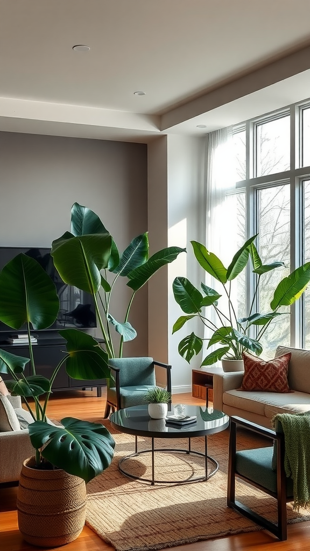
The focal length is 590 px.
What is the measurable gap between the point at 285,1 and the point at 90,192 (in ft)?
13.2

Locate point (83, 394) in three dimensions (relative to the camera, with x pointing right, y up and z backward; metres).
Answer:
(-0.88, -1.46, -7.22)

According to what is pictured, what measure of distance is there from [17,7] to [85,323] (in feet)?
12.9

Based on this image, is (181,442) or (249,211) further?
(249,211)

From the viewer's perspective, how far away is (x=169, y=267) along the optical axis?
723 cm

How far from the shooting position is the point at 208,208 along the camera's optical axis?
723cm

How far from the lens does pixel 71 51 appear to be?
5.01m

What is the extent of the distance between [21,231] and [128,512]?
4.47m

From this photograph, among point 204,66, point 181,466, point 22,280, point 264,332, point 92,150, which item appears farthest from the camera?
point 92,150

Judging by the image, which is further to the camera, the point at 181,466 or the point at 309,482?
the point at 181,466

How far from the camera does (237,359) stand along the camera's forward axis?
19.4 ft

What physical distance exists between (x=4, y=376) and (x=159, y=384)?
200cm

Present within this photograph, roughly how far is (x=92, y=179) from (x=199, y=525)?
17.1 feet

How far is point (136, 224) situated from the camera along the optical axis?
789 centimetres

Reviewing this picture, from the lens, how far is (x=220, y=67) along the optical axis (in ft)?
17.9

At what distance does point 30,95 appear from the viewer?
6.26 m

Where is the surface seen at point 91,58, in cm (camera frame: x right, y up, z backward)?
(-56, 191, -518)

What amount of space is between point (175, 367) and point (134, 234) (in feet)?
6.14

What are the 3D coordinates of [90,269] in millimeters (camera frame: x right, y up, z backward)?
(-446, 43, -4062)

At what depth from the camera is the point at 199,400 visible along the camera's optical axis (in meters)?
6.85

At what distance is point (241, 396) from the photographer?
504 centimetres

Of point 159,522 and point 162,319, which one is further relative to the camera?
point 162,319

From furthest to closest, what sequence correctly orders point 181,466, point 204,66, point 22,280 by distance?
point 204,66 > point 181,466 > point 22,280
